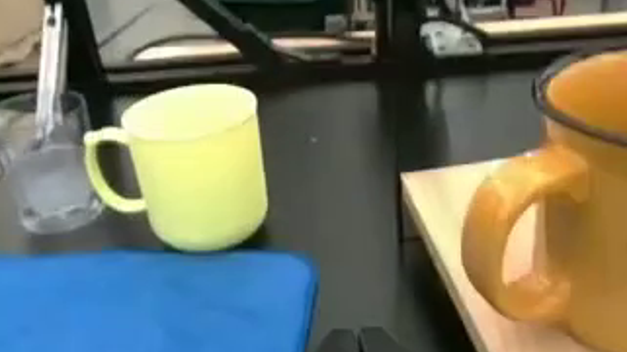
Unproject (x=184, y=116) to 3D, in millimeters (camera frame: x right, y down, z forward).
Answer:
(-87, -39, 423)

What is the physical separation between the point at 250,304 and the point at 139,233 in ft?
0.422

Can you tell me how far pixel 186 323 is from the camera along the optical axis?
355 millimetres

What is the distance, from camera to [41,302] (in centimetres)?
38.5

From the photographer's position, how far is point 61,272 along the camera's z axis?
0.412 m

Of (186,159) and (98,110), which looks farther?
(98,110)

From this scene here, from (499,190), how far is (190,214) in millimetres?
217

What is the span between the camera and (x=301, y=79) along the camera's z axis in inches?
27.47

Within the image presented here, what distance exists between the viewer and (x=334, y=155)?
53.5cm

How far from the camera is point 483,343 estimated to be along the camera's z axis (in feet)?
0.953

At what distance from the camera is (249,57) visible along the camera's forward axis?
2.291ft

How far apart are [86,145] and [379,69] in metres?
0.365

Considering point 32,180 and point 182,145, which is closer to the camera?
point 182,145

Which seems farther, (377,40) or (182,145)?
(377,40)

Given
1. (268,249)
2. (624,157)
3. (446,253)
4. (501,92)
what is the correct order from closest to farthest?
(624,157) < (446,253) < (268,249) < (501,92)

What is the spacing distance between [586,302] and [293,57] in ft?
1.599

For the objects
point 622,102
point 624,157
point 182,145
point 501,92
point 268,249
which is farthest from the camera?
point 501,92

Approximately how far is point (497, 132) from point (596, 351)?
11.41 inches

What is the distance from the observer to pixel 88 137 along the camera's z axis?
0.410 metres

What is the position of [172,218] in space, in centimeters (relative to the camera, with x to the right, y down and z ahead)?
(-9.1, 2.8, 40.2)

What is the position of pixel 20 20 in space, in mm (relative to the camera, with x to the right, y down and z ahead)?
(-1606, -844, 3463)

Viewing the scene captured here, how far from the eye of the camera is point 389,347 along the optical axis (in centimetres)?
9.3

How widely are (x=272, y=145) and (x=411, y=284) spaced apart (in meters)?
0.234
